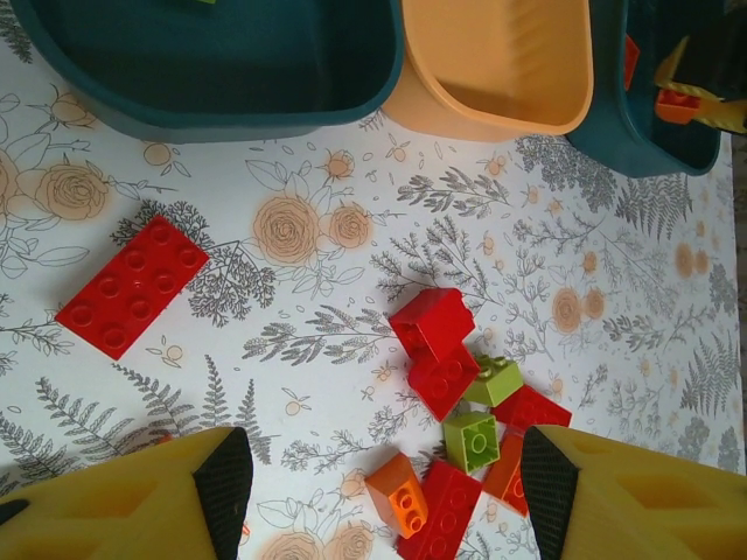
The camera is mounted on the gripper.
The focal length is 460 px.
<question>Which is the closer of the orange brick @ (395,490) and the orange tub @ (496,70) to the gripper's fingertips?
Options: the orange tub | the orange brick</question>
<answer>the orange brick</answer>
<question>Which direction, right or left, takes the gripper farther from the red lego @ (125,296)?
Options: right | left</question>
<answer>right</answer>
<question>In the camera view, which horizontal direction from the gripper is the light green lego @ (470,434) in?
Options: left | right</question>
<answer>right</answer>
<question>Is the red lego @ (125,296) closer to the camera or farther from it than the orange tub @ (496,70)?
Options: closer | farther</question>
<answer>closer</answer>
